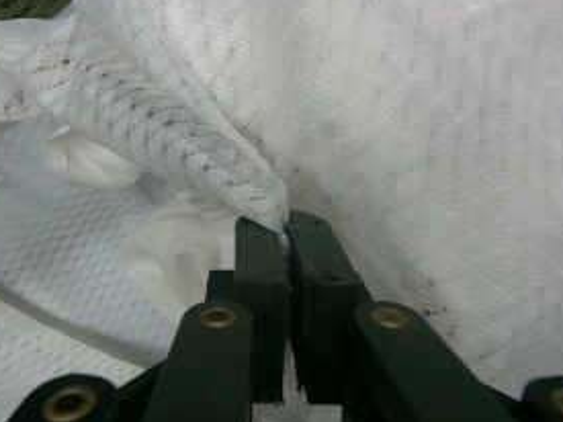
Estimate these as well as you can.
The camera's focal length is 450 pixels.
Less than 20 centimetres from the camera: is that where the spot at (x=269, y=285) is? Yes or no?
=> Yes
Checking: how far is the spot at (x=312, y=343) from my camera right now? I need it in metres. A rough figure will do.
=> 0.08 metres
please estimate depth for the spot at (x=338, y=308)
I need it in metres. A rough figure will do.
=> 0.08 metres
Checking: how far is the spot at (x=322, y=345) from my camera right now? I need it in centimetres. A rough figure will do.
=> 8 centimetres
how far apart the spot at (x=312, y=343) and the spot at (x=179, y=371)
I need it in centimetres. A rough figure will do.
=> 3 centimetres
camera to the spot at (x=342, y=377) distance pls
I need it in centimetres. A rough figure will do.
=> 8 centimetres
